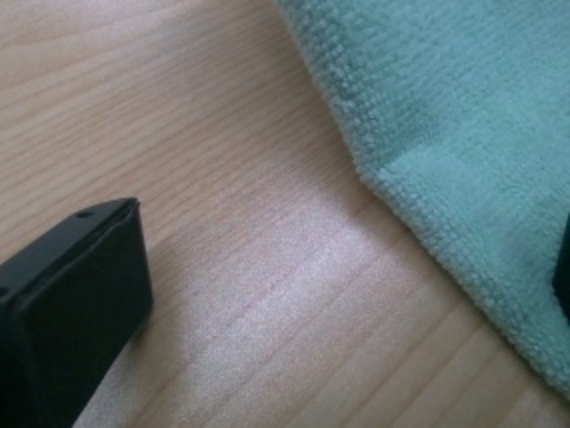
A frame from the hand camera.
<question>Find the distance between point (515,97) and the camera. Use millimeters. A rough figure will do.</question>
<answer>~102 mm</answer>
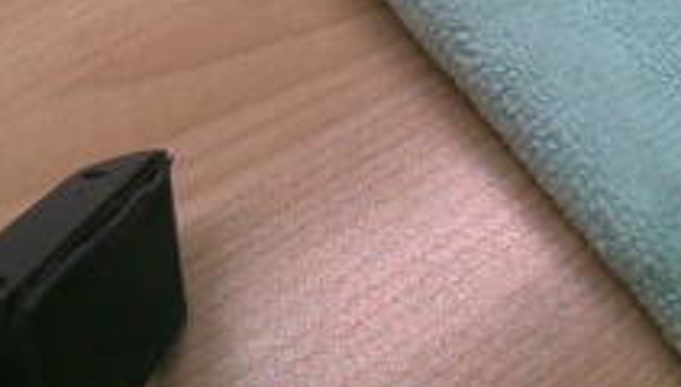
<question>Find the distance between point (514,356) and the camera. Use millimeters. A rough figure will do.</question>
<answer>~96 mm</answer>
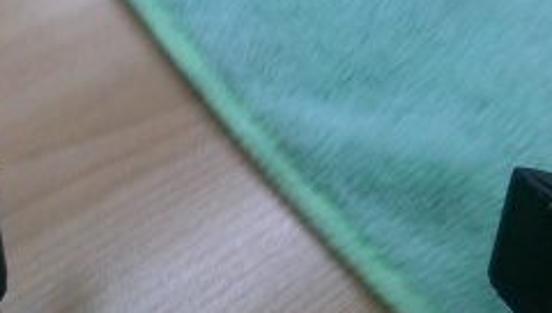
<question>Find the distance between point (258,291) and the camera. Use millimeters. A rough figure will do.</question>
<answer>~114 mm</answer>
